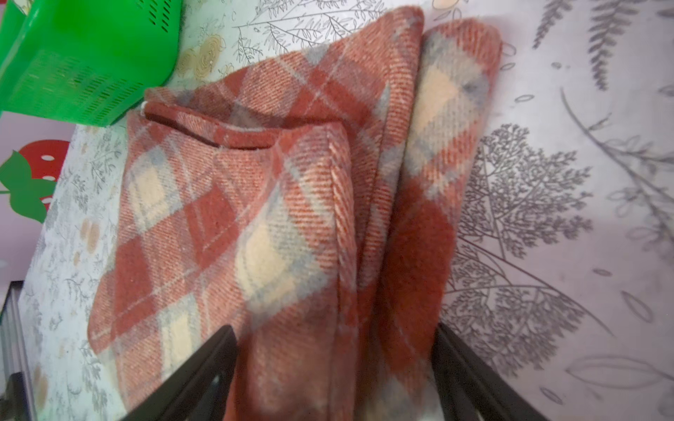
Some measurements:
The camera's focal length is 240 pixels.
Input: How far is the basket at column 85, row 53 laterally from where the fingertips are? Don't use digits.
Output: left: eight inches
Input: How far forward is the basket, measured from the fingertips along where the gripper points? Don't use digits.
Output: seven inches
